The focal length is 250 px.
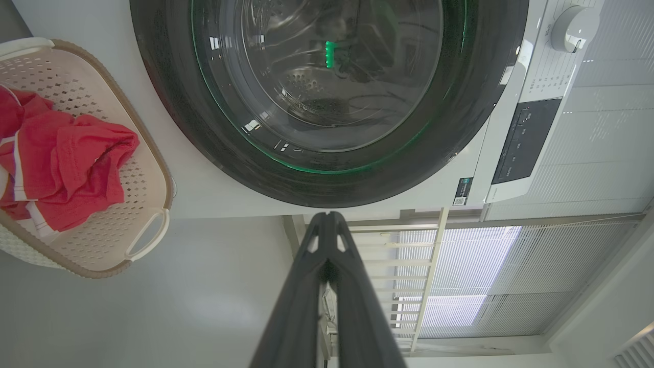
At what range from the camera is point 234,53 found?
379mm

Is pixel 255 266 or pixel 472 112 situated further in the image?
pixel 255 266

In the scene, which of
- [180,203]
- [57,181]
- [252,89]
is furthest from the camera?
[180,203]

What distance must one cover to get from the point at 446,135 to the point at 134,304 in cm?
74.0

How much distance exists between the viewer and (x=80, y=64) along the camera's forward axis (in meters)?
0.339

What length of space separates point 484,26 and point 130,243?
0.606m

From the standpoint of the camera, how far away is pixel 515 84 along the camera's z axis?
14.91 inches

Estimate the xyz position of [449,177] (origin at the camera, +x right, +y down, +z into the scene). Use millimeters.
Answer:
(235, -36, 480)

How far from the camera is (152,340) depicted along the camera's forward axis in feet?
1.952

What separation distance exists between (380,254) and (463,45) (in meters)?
1.761

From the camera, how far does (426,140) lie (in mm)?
389

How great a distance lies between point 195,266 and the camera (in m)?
0.793

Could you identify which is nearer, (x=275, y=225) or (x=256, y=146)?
(x=256, y=146)

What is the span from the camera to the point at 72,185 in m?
0.310

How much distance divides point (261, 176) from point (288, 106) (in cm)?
13.1

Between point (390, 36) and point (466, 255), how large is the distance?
175.3 cm

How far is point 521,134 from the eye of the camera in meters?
0.435

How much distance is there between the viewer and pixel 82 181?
1.048ft

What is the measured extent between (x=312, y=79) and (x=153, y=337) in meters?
0.711

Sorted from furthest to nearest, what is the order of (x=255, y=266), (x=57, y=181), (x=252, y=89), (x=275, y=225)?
(x=275, y=225)
(x=255, y=266)
(x=252, y=89)
(x=57, y=181)

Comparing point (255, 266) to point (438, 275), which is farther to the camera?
point (438, 275)

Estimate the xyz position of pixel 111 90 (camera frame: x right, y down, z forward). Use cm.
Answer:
(-34.7, -17.0, 37.8)

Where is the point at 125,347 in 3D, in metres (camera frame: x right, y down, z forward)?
(-0.447, 0.331, 0.517)
